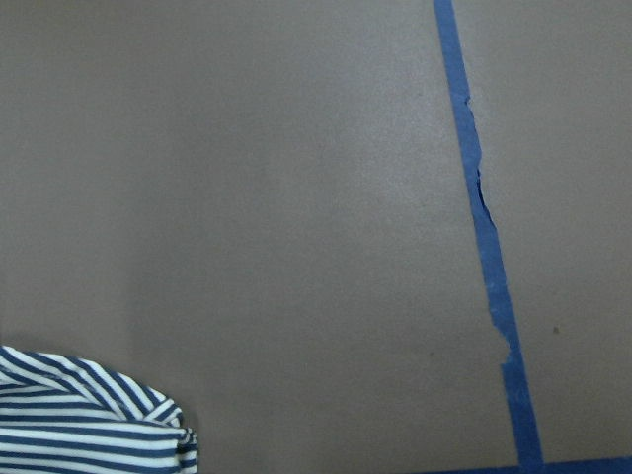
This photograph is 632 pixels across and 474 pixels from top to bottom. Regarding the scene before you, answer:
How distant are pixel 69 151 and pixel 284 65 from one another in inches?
5.23

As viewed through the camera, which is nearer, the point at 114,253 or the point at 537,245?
the point at 537,245

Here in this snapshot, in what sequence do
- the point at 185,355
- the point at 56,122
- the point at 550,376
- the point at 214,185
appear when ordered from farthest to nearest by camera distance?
the point at 56,122
the point at 214,185
the point at 185,355
the point at 550,376

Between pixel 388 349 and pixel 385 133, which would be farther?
pixel 385 133

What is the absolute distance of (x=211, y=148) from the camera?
0.824 ft

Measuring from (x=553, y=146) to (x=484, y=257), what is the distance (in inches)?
2.66

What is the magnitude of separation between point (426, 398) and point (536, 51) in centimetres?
18.8

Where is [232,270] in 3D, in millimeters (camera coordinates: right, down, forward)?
(-43, 17, 231)

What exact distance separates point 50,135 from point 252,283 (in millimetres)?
153

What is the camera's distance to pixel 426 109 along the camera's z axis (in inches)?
9.51

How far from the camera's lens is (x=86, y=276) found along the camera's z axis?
0.787ft

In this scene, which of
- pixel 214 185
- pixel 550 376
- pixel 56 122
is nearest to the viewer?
pixel 550 376

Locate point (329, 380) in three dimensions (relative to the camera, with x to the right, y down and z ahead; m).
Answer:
(0.006, 0.067, 0.211)

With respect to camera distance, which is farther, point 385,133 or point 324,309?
point 385,133

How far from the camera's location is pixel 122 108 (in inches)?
10.45

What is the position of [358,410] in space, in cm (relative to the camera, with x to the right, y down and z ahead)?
(1.9, 7.9, 20.5)

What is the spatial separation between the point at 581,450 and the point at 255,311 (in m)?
0.15

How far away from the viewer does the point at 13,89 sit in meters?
0.28

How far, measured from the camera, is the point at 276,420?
20.9cm

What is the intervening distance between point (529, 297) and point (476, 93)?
0.11 m

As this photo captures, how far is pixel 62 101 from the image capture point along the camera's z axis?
272mm

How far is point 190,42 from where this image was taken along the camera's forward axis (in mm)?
272

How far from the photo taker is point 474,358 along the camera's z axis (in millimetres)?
205
